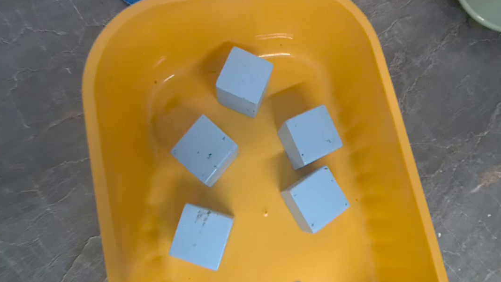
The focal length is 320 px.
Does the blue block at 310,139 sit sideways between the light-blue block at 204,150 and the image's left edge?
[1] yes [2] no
2
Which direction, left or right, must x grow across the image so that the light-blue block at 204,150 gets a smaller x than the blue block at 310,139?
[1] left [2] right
2
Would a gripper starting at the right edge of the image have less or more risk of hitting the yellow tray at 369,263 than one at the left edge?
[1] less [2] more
2
